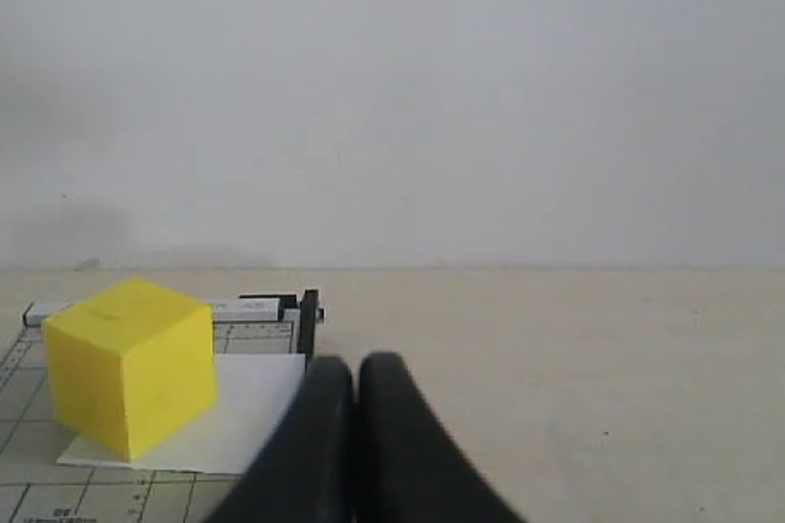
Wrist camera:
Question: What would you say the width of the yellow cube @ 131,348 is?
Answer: 8.2 centimeters wide.

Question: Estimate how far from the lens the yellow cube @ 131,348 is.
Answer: Roughly 40.0 centimeters from the viewpoint.

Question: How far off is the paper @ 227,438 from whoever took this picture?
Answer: About 43.2 centimeters.

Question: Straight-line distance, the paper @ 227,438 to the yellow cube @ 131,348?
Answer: I'd say 7.3 centimeters.

